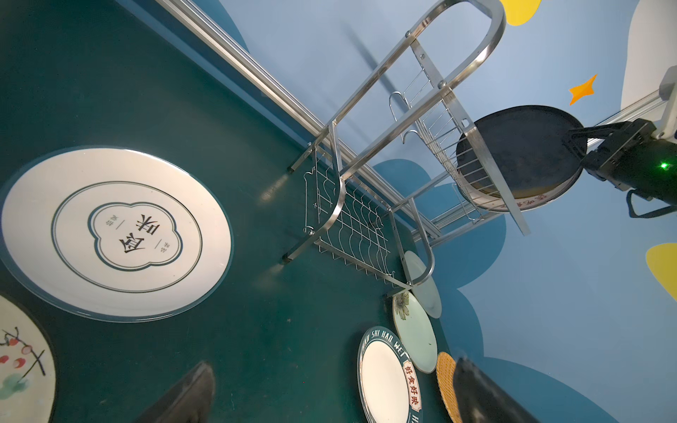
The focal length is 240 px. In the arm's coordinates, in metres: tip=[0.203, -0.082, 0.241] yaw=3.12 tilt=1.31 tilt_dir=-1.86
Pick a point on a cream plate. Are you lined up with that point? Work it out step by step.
Cream plate: pixel (118, 244)
Going straight down, the gripper lands at: (154, 415)
Offset right in the image ≈ -0.096 m
Offset up in the image ≈ 0.130 m
Image right, in the arm's axes = (cos(yaw), sin(yaw)) = (cos(3.12), sin(3.12)) = (-1.000, 0.022)
Image up, in the arm's axes = (-sin(yaw), cos(yaw)) = (-0.022, -1.000)
Move = offset right · image right + offset up · image up = -0.096 · (-1.000, 0.022) + 0.130 · (-0.022, -1.000) = (0.093, -0.132) m
Goal = tip + move = (0.203, -0.082) + (0.093, -0.132) = (0.296, -0.214) m
Length of the move = √(0.093² + (-0.132)²) = 0.161 m
Lined up (within 0.02 m)? 0.161 ≥ 0.02, so no
